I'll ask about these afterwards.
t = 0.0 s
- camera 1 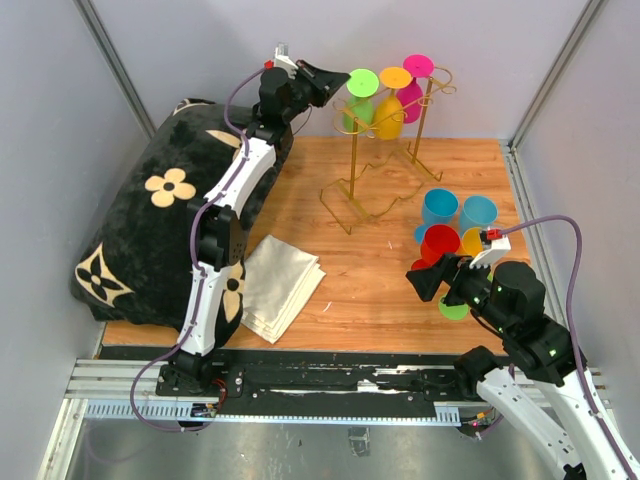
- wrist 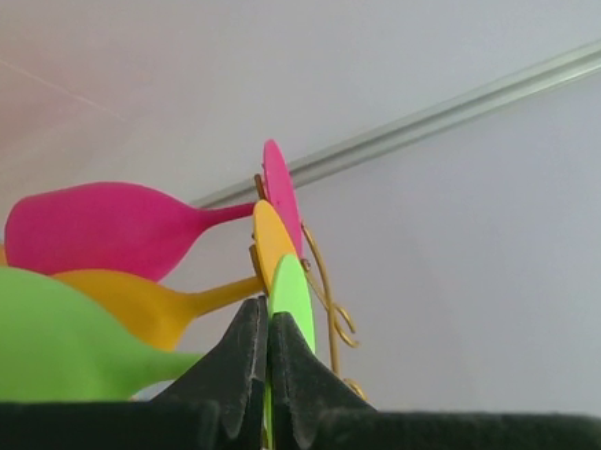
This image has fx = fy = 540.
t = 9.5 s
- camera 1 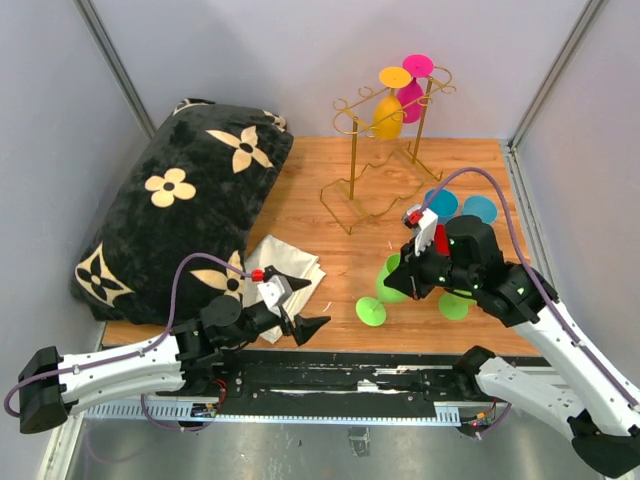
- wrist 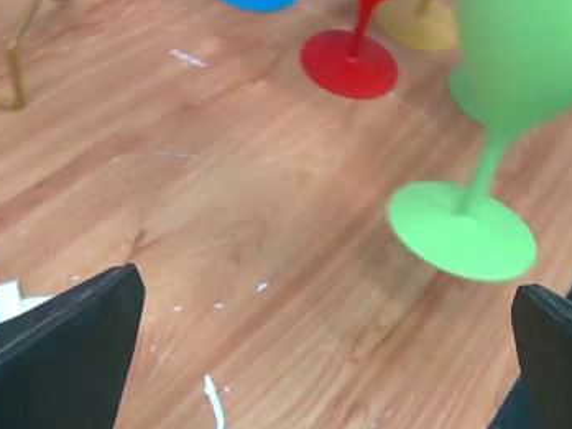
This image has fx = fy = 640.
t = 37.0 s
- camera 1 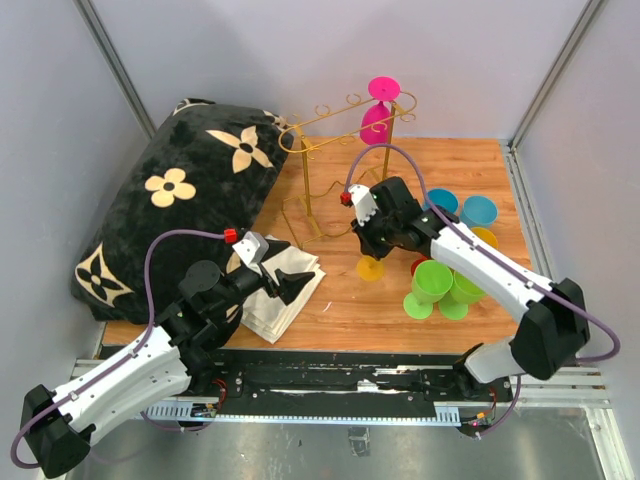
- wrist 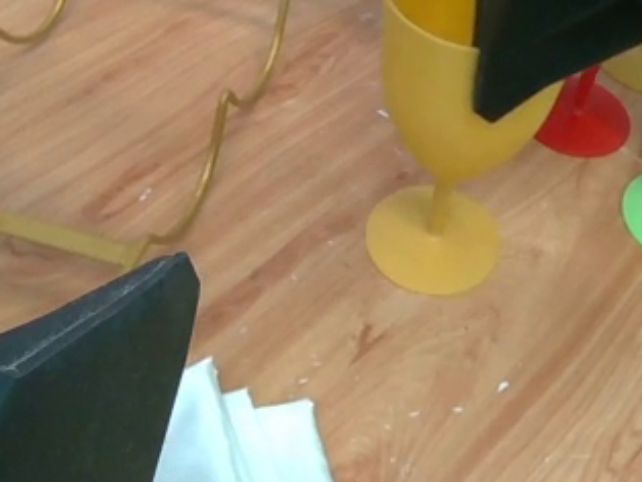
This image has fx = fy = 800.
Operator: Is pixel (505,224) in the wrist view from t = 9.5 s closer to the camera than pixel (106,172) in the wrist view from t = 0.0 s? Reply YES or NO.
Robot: YES
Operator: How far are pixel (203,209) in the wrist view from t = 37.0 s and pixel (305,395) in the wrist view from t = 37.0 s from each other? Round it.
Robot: about 12 cm
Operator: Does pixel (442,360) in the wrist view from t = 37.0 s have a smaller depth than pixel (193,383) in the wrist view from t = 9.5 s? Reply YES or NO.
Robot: NO
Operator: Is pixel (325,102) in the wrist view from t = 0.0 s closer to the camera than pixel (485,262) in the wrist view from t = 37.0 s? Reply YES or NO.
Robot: NO
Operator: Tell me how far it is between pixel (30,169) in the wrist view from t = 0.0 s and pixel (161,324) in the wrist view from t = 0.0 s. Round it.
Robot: about 24 cm
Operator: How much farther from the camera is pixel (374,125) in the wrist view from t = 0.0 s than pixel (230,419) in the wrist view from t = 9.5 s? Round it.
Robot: 37 cm
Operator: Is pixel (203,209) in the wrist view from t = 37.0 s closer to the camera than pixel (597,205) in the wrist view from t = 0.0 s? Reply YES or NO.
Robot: YES
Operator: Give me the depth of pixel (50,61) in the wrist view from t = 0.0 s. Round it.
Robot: about 29 cm
